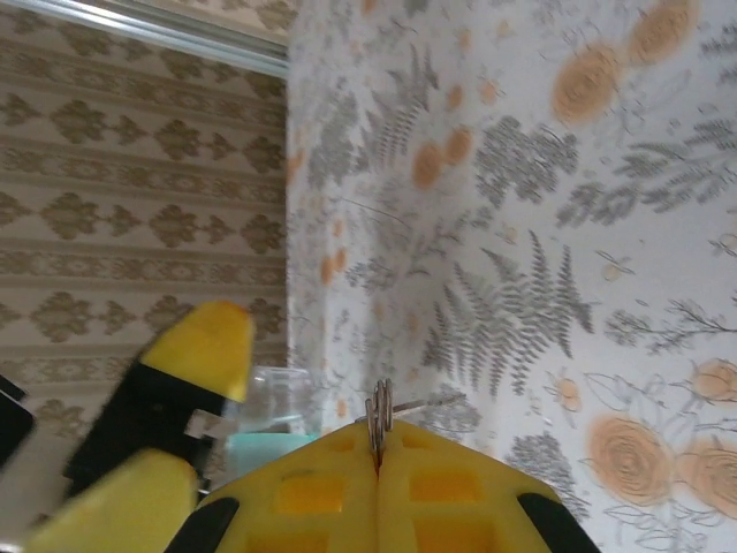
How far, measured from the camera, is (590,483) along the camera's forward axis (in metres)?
0.229

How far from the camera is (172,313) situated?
66.5 cm

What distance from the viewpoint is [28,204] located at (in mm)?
602

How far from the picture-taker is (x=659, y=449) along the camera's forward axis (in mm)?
200

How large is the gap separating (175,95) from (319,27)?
272 mm

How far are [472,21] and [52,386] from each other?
0.646 metres

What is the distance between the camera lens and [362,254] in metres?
0.466

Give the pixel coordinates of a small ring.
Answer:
[380, 411]

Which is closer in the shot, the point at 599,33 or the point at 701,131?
the point at 701,131

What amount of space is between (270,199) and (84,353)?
14.12 inches

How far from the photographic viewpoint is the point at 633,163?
21.7 cm

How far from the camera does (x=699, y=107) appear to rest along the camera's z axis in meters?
0.192

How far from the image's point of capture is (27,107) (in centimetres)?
62.0

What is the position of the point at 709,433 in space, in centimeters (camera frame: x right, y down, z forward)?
(14.0, 6.5, 18.3)

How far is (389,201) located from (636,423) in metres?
0.275

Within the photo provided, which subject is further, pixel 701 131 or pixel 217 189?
pixel 217 189

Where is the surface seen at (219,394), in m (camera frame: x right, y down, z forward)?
(-0.081, 0.063, 0.238)
